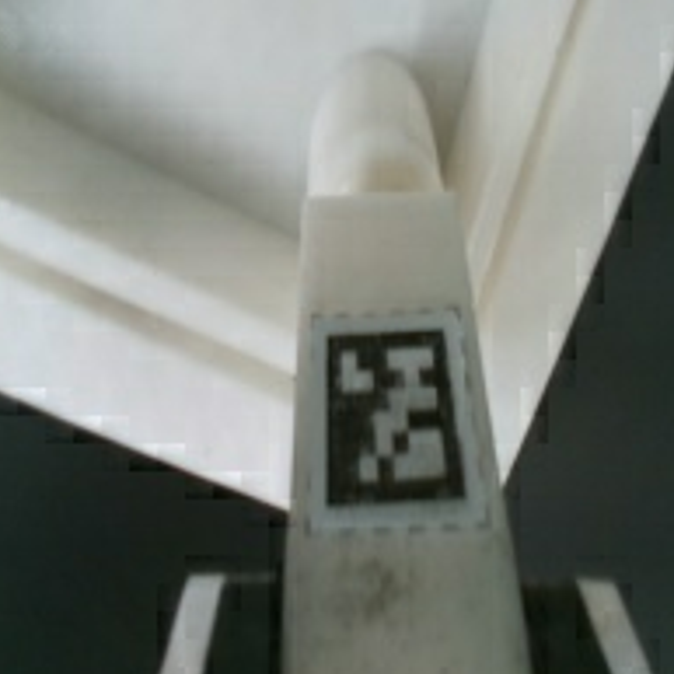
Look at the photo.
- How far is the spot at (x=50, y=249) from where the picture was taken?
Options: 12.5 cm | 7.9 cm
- 12.5 cm
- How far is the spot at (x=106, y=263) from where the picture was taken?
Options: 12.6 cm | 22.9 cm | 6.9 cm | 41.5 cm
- 12.6 cm
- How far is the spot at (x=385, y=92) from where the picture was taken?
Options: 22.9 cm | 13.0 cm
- 13.0 cm
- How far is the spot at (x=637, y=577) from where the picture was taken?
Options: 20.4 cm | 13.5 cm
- 20.4 cm
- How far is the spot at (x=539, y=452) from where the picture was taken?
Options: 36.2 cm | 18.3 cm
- 18.3 cm
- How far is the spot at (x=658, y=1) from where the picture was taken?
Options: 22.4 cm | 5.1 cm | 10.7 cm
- 10.7 cm
